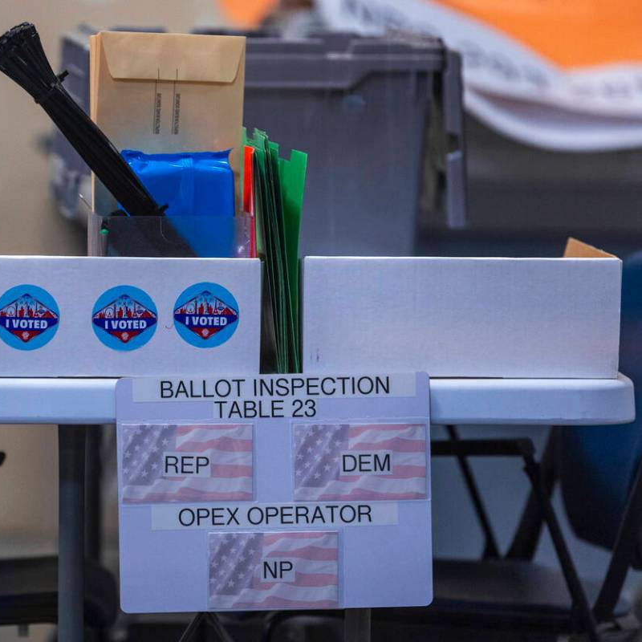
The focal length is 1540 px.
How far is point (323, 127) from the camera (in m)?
2.215
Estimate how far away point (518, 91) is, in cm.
299.9
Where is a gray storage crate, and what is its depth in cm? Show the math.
Location: (341, 132)
Endpoints: (67, 87), (463, 154)
Size in pixels = √((463 − 67)² + (154 − 87)²) = 402 px
Physical size ≈ 58.0 cm
Depth = focal length × physical size / size in pixels = 1540 × 58.0 / 402 = 222.2 cm
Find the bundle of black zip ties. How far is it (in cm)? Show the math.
Location: (68, 116)
Endpoints: (3, 35), (149, 214)
Size in pixels = √((149 − 3)² + (214 − 35)²) = 231 px
Physical size ≈ 22.2 cm
Depth = focal length × physical size / size in pixels = 1540 × 22.2 / 231 = 148.0 cm
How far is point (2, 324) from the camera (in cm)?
147.6
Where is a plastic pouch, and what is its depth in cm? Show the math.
Location: (187, 180)
Endpoints: (123, 156), (234, 195)
Size in pixels = √((234 − 123)² + (195 − 156)²) = 118 px
Physical size ≈ 11.9 cm
Depth = focal length × physical size / size in pixels = 1540 × 11.9 / 118 = 155.3 cm
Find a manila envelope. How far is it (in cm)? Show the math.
Location: (168, 96)
Endpoints: (92, 94), (243, 96)
Size in pixels = √((243 − 92)² + (96 − 94)²) = 151 px
Physical size ≈ 15.8 cm
Depth = focal length × physical size / size in pixels = 1540 × 15.8 / 151 = 161.1 cm
